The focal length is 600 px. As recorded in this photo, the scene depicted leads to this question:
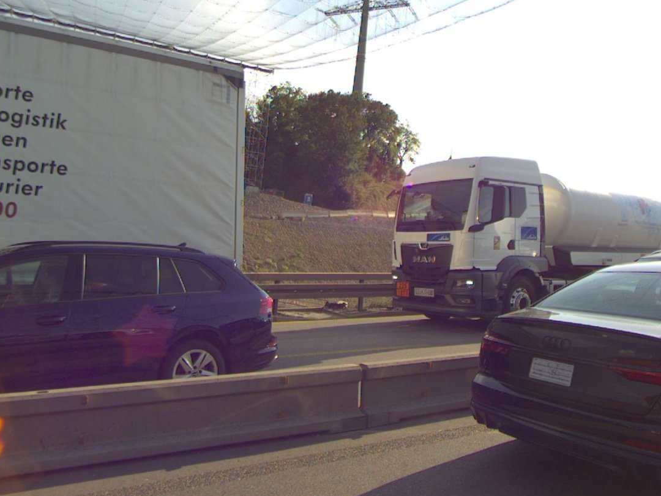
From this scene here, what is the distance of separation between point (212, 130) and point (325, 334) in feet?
12.2

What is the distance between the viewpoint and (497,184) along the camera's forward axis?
11.8m

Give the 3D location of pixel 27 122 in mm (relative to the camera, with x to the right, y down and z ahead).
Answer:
(-3635, -1444, 7016)

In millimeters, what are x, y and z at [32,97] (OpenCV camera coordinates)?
(-3581, -1737, 7041)

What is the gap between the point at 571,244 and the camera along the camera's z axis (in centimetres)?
1385

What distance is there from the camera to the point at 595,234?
1420cm

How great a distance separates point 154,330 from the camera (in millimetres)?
5181

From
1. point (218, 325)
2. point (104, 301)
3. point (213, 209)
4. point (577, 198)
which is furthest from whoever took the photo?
point (577, 198)

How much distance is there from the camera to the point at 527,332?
10.9 feet

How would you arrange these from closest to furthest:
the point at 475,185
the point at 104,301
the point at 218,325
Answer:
1. the point at 104,301
2. the point at 218,325
3. the point at 475,185

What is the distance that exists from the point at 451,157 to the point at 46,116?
7.55 metres

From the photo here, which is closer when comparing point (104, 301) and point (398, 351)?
point (104, 301)

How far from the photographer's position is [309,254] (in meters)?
76.2

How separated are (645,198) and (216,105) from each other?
1166cm

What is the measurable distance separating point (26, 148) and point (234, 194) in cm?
278

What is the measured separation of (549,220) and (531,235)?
4.30 ft

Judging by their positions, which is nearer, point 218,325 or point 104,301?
point 104,301

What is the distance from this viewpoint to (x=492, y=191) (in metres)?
11.3

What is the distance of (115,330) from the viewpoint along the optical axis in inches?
201

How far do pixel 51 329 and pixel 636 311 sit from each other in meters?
4.25

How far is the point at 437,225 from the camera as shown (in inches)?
459

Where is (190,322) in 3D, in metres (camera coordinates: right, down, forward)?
(-1.28, 0.66, 5.45)

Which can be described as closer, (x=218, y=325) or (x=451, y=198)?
(x=218, y=325)
